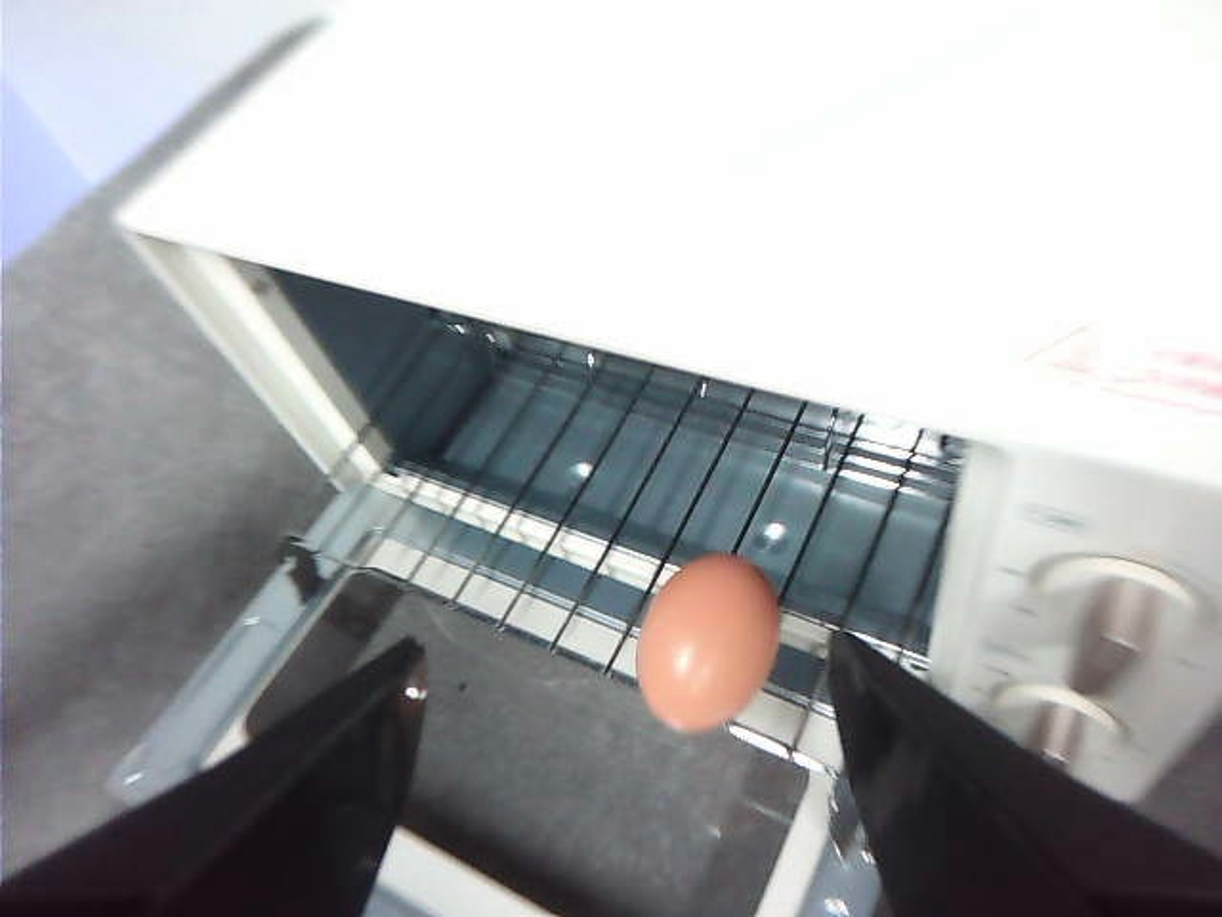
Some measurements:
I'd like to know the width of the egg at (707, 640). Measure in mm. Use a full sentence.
The egg at (707, 640) measures 43 mm across.

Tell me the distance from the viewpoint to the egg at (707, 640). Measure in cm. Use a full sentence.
The egg at (707, 640) is at a depth of 25.5 cm.

